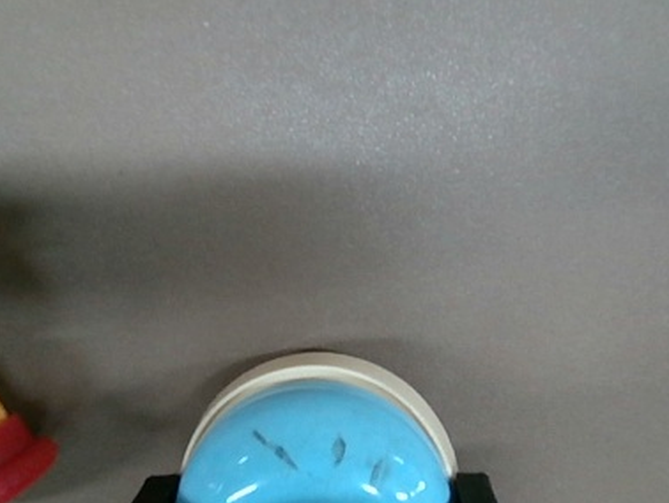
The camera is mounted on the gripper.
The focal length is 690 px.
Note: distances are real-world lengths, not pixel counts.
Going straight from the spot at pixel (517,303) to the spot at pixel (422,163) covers 4.3 cm.
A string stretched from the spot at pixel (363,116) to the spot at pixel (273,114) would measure 2.1 cm.
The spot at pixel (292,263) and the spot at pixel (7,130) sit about 7.1 cm from each other.
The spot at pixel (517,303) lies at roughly 17.2 cm from the camera.
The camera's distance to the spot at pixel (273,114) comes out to 16.2 cm.
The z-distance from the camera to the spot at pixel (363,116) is 16.3 cm.
